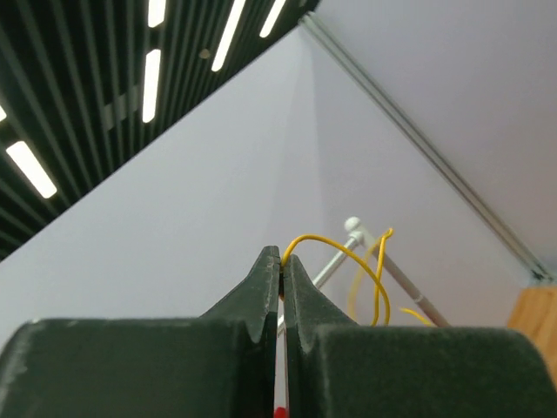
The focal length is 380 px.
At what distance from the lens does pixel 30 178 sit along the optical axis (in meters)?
3.028

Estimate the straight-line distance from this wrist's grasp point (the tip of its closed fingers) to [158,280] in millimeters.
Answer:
621

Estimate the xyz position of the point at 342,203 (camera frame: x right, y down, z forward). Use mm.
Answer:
(151, -13, 888)

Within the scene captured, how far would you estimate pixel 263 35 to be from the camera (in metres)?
4.127

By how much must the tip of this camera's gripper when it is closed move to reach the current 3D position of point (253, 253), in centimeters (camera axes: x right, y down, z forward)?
(-5.3, 7.4, 63.8)

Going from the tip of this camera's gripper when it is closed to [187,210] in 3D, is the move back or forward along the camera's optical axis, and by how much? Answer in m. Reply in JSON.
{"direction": "forward", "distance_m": 0.614}

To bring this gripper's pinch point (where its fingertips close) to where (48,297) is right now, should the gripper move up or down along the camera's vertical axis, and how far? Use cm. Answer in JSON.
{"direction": "down", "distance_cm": 13.3}

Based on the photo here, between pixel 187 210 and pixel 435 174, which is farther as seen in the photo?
pixel 435 174

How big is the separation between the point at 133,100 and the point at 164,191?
289.9 cm

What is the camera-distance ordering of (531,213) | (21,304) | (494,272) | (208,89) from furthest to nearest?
1. (208,89)
2. (494,272)
3. (531,213)
4. (21,304)

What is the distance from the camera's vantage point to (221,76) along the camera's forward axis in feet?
13.332

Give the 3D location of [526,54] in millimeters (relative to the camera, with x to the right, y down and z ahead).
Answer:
(473, -295, 705)

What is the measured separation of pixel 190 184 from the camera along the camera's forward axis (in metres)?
0.778

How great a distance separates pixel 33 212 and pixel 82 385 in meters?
4.013

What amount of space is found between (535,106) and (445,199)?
1.032 feet

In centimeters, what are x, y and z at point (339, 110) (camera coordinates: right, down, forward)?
(15.5, -24.9, 94.8)

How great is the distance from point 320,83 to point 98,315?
0.719 meters

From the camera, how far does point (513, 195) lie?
0.934 m

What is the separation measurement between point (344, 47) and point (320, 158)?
1.015 ft

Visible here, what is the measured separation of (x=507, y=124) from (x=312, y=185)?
0.453m

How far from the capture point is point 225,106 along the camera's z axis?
0.845 m

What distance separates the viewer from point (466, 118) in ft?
2.884

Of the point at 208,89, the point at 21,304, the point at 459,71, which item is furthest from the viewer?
the point at 208,89

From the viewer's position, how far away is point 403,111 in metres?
0.981

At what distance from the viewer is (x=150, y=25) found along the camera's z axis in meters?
2.828

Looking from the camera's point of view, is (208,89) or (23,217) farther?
(208,89)

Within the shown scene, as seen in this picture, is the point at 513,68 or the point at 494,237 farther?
the point at 494,237
